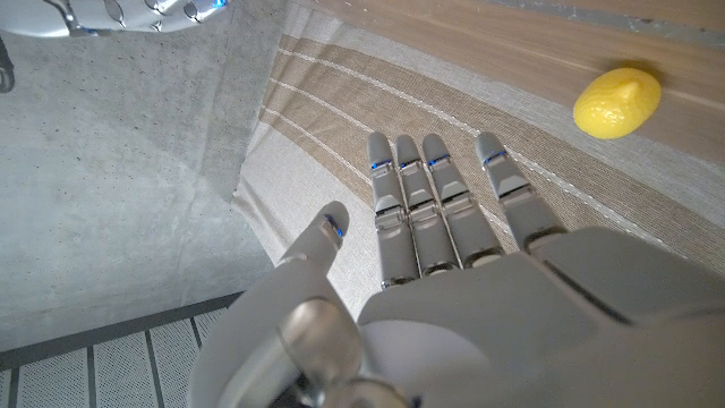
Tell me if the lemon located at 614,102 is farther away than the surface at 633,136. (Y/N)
N.
